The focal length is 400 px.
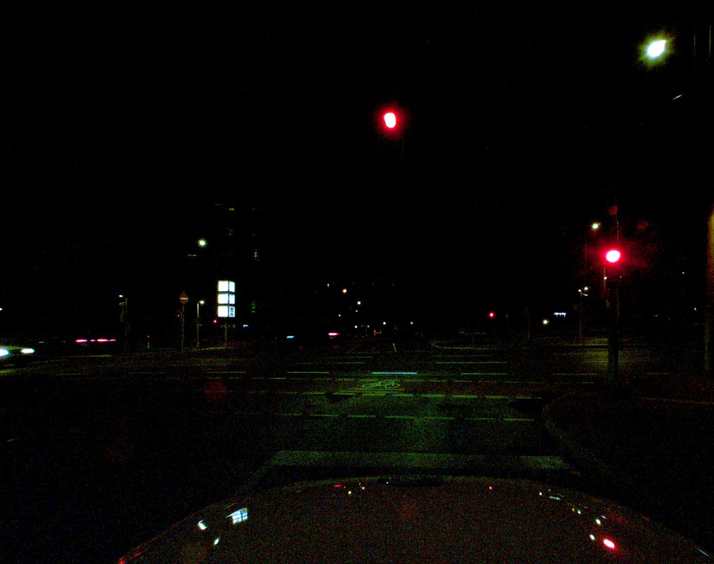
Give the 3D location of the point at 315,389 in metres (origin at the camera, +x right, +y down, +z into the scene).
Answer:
(-1.02, 2.62, 9.92)

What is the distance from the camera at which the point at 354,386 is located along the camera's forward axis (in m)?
10.3

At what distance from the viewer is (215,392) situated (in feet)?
32.6

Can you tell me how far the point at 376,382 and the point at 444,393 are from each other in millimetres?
2529

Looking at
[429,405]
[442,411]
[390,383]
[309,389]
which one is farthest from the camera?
[390,383]

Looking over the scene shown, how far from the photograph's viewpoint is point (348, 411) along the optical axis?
742 cm

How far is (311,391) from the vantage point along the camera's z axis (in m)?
9.46

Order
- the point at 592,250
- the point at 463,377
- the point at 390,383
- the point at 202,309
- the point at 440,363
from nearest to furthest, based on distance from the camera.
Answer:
the point at 390,383, the point at 463,377, the point at 440,363, the point at 592,250, the point at 202,309

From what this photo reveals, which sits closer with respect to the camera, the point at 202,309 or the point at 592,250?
the point at 592,250

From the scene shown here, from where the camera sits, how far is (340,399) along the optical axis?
28.5 feet

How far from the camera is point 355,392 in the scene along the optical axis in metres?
9.44

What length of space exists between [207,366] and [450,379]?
36.9 ft

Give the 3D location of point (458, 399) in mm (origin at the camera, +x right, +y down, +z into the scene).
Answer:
(2166, 2467, 8196)

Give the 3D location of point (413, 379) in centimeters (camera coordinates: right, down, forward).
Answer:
(165, 283, 1151)

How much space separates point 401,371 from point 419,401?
554 cm

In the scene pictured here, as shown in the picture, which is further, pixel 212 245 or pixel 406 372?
pixel 212 245

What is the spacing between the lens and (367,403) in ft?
26.0

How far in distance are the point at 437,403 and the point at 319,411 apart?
243 centimetres

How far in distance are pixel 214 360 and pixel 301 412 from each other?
625 inches

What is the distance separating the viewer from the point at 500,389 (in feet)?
30.7

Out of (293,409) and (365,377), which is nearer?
(293,409)

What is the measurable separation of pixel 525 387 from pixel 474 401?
104 inches

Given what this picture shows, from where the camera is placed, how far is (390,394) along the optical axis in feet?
29.2
